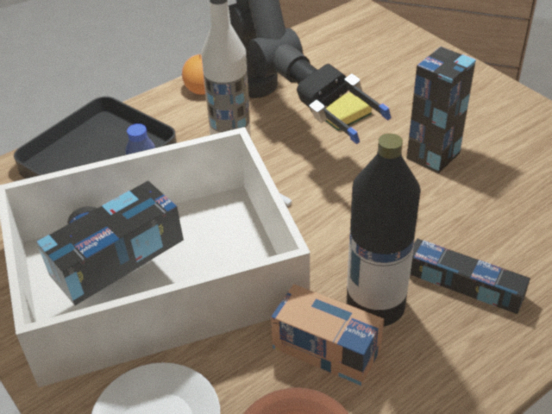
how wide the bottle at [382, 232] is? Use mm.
Roughly 86 millimetres.

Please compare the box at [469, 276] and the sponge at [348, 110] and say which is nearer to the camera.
The box.

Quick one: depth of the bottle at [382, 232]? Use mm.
Roughly 1010 millimetres.

